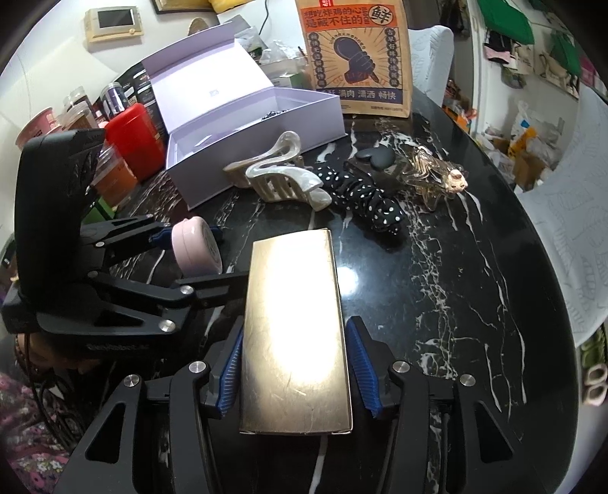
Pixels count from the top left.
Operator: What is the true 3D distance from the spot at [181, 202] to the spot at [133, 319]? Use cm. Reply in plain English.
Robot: Straight-line distance, the spot at [181, 202] to the spot at [133, 319]: 22 cm.
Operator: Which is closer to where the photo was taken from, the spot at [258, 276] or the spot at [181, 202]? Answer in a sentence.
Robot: The nearer to the camera, of the spot at [258, 276] and the spot at [181, 202], is the spot at [258, 276].
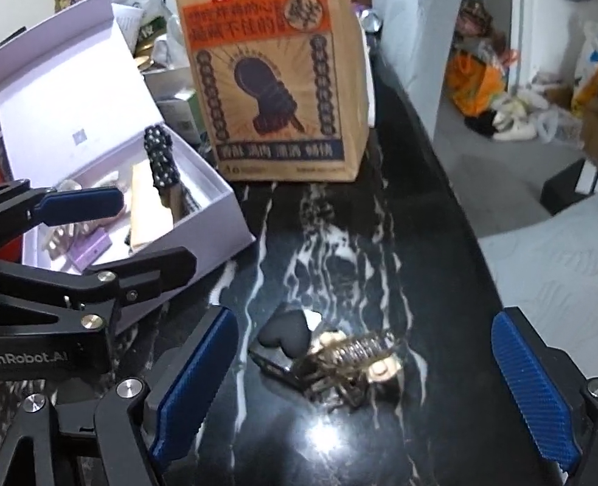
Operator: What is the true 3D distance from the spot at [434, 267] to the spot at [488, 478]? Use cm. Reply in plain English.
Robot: Straight-line distance, the spot at [434, 267] to the spot at [488, 478]: 16 cm.
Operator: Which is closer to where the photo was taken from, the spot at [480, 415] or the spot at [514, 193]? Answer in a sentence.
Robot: The nearer to the camera, of the spot at [480, 415] and the spot at [514, 193], is the spot at [480, 415].
